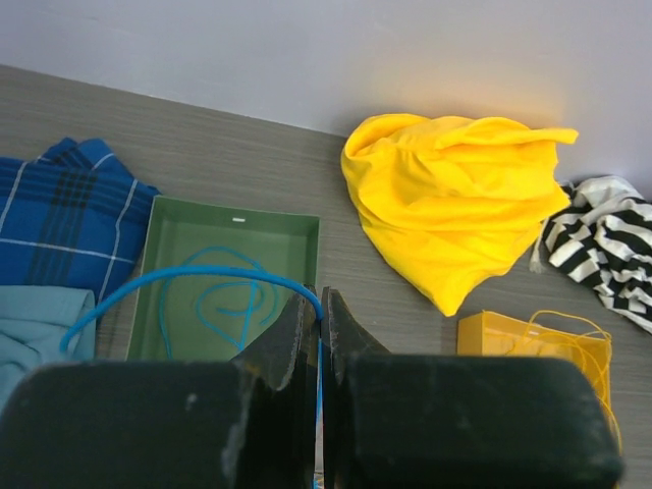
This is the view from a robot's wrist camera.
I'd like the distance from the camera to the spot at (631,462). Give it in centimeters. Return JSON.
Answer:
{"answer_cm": 53.4}
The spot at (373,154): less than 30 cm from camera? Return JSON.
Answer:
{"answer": false}
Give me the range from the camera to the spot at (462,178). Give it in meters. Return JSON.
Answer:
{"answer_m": 0.443}
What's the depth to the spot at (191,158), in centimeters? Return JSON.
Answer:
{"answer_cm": 51.5}
